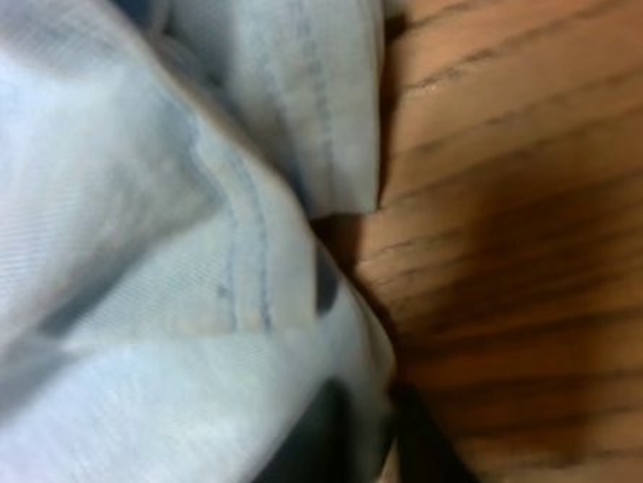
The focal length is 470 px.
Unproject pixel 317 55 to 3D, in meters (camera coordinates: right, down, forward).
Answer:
(-0.001, -0.034, 0.086)

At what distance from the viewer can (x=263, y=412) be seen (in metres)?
0.10

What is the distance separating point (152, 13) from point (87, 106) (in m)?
0.02

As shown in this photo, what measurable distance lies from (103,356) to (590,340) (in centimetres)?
10.2

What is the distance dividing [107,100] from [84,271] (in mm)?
34

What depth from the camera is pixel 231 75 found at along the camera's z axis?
90 mm

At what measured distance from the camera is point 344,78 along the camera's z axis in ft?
0.28

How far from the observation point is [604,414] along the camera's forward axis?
8.8 cm

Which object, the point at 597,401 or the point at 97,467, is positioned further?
the point at 97,467

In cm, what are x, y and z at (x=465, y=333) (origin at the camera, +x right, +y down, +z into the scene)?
(3.0, 1.9, 9.4)

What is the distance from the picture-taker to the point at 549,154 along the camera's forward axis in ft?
0.28

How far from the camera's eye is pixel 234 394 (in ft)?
0.33

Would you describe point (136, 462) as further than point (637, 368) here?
Yes

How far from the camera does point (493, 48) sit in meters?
0.09

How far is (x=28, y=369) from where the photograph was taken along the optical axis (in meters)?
0.11

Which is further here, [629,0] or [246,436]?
[246,436]

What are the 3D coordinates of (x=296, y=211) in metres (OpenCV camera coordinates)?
(-0.004, -0.006, 0.090)

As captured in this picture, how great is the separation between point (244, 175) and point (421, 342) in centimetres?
4.9

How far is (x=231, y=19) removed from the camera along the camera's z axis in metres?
0.09

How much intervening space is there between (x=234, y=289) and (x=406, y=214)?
0.04 meters
